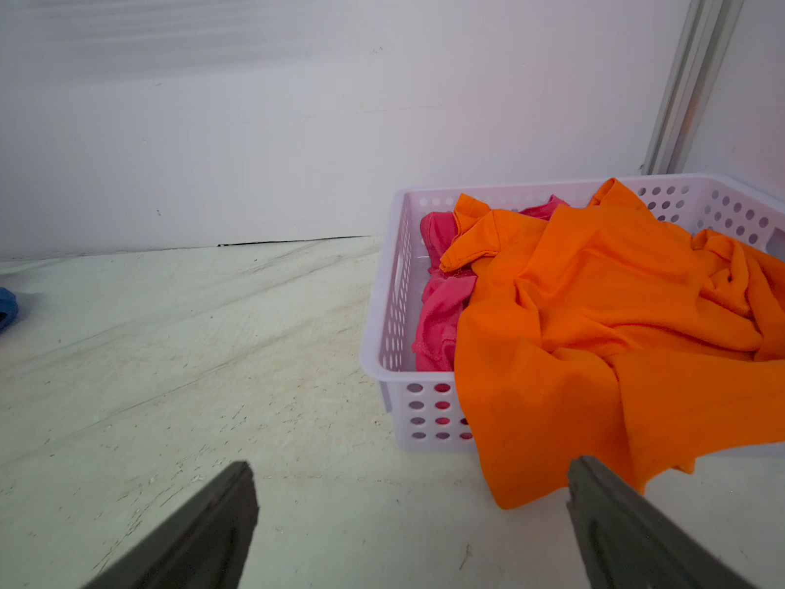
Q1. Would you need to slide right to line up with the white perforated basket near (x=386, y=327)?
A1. No.

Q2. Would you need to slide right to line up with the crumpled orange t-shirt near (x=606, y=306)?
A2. Yes.

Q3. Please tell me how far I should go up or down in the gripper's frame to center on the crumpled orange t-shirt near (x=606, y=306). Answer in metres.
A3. The up/down move of the end effector in its own frame that lines it up with the crumpled orange t-shirt near (x=606, y=306) is 0.026 metres down.

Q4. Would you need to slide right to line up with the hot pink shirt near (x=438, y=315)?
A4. Yes.

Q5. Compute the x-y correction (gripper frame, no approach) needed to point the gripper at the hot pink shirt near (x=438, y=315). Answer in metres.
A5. To line the gripper up with the hot pink shirt near (x=438, y=315) in its own frame, it should move 0.019 metres right and 0.034 metres down.

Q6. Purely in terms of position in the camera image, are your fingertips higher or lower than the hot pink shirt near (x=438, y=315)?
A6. The fingertips are lower in the camera image.

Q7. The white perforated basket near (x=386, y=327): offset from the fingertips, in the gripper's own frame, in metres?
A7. You'd move 0.016 metres left, 0.026 metres down and 0.114 metres forward.

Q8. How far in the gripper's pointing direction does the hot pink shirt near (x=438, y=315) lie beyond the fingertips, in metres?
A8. Close to 0.140 metres.

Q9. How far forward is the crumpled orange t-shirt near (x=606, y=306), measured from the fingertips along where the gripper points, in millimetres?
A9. Something like 141 millimetres.

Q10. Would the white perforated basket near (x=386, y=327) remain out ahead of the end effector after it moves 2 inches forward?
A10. Yes.

